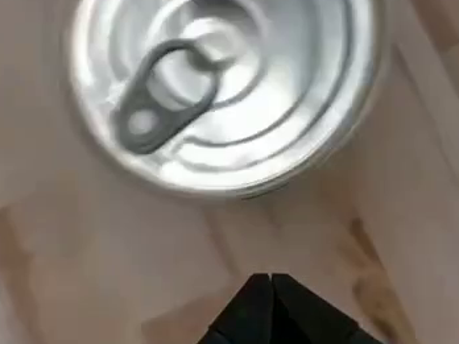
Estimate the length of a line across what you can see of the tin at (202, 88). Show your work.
Actual size ≈ 10.8 cm
Endpoints: (73, 88), (375, 88)
Size in the image = 375 − 73 = 302 px
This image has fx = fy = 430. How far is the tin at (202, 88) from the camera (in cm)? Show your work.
Distance = focal length × actual size / size in the image = 430 × 10.8 / 302 = 15.4 cm
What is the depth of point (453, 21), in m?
0.14
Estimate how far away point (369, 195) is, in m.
0.14
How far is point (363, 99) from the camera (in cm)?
13.5
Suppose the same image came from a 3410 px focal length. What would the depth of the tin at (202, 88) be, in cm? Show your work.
Distance = focal length × actual size / size in the image = 3410 × 10.8 / 302 = 121.9 cm
